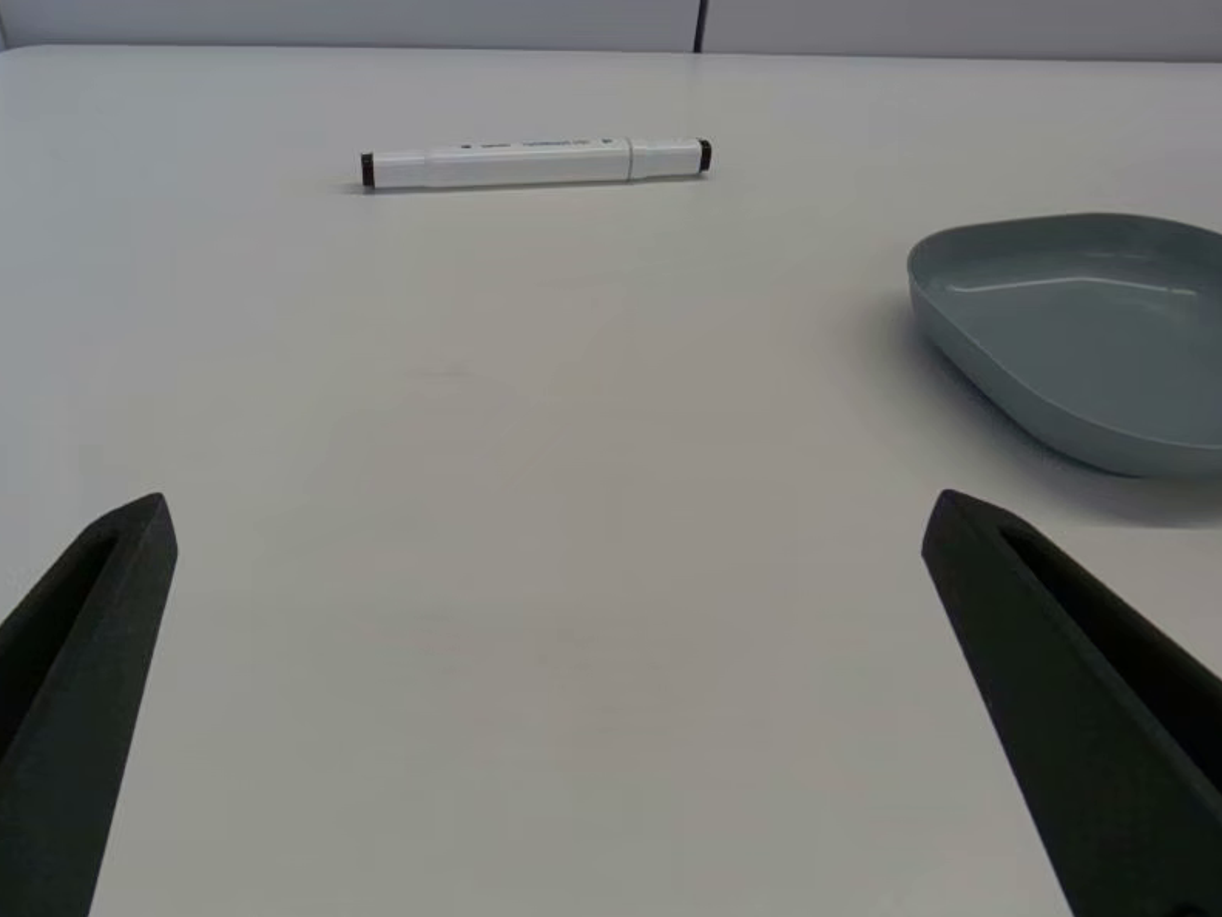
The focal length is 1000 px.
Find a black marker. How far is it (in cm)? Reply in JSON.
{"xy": [536, 161], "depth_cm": 42.4}
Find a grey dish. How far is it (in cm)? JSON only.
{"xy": [1168, 340], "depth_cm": 33.2}
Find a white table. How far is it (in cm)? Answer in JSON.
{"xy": [474, 697], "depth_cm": 22.4}
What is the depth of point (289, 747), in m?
0.21
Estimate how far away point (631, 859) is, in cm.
19.4
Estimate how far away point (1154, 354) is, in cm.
32.6
